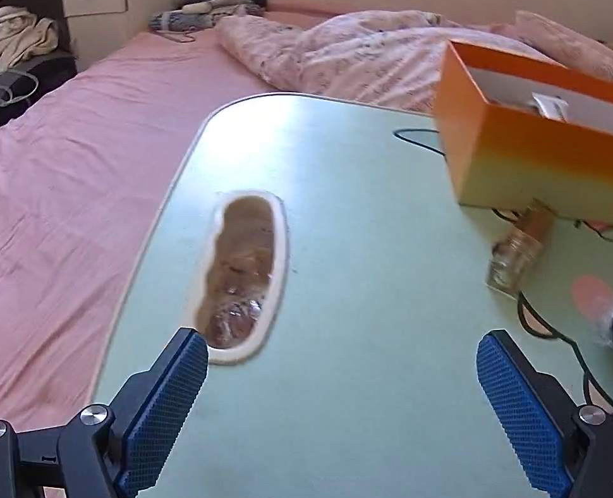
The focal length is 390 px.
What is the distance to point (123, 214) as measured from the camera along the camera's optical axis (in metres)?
0.548

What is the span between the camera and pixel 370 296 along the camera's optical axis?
174mm

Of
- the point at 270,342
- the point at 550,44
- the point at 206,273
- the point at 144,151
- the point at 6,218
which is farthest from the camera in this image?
the point at 144,151

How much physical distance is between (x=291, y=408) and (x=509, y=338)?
82 millimetres

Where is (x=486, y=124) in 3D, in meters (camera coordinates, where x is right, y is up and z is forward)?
(0.093, 0.065, 0.179)

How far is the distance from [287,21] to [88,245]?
1.022m

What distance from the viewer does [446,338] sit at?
158 mm

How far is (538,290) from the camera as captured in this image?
0.175 metres

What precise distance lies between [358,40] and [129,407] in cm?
58.8

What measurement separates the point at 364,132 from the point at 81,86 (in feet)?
3.123

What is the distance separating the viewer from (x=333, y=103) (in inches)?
12.12

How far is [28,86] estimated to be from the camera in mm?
1078

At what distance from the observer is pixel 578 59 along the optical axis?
0.425 m

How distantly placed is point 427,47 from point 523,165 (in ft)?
1.206

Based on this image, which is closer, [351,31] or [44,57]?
[351,31]

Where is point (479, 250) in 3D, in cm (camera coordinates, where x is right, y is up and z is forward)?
(9.3, -0.1, 19.5)

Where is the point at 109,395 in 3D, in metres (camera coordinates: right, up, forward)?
(-0.081, -0.060, 0.135)

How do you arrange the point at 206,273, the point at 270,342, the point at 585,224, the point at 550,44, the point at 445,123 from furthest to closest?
the point at 550,44
the point at 445,123
the point at 585,224
the point at 206,273
the point at 270,342

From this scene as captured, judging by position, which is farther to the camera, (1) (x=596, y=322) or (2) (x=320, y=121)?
(2) (x=320, y=121)

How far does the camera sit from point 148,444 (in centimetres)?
7.4

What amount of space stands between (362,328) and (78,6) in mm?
1569

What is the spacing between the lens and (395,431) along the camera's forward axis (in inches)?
5.13

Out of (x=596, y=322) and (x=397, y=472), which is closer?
(x=397, y=472)
